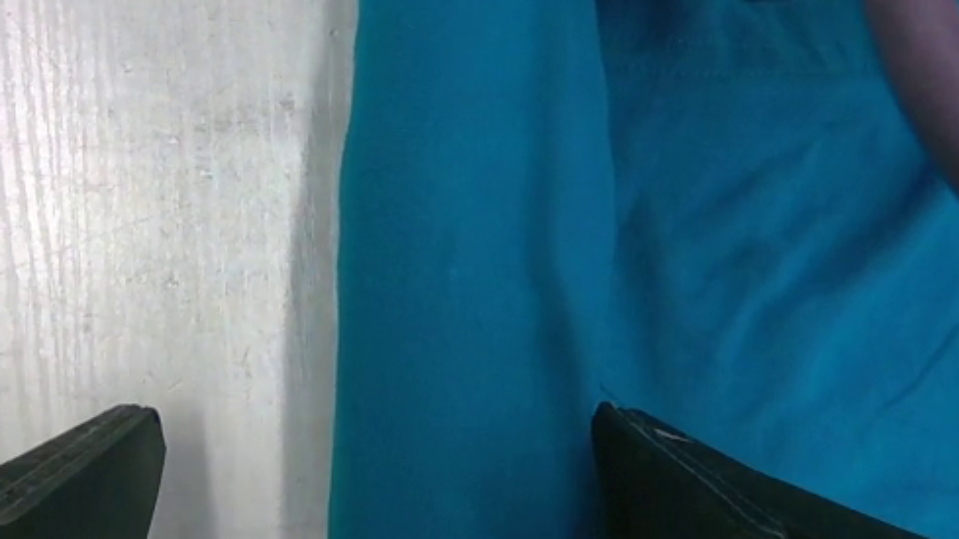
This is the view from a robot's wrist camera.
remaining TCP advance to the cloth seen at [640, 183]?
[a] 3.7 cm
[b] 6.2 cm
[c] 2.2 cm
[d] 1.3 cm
b
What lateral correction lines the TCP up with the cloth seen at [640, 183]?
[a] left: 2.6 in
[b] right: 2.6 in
b
